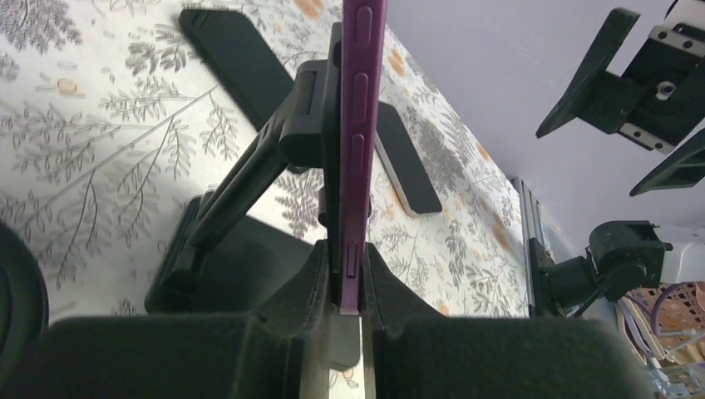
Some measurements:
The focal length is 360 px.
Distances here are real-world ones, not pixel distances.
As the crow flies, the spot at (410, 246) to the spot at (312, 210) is 115 millimetres.
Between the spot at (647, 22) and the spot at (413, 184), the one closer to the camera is the spot at (413, 184).
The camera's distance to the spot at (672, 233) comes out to 442 millimetres.
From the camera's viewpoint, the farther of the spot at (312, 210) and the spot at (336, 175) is the spot at (312, 210).
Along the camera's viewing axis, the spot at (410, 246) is 337 millimetres out.
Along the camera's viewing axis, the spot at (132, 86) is 209 millimetres out.
